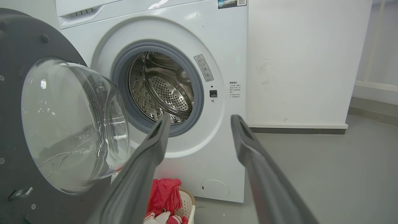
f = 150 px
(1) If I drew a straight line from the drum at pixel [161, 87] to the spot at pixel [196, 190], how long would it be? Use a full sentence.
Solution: Measured point to point, the drum at pixel [161, 87] and the spot at pixel [196, 190] are 584 mm apart.
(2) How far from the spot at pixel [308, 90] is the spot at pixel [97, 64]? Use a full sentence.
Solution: The real-world distance between the spot at pixel [97, 64] and the spot at pixel [308, 90] is approximately 1097 mm.
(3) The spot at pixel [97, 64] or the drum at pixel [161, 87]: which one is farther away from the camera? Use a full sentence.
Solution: Of the spot at pixel [97, 64] and the drum at pixel [161, 87], the one with the larger depth is the drum at pixel [161, 87].
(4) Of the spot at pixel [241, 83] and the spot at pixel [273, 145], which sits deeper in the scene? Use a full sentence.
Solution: Of the spot at pixel [241, 83] and the spot at pixel [273, 145], the one sitting further away is the spot at pixel [273, 145].
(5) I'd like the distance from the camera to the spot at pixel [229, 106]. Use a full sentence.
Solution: Along the camera's viewing axis, the spot at pixel [229, 106] is 453 mm out.
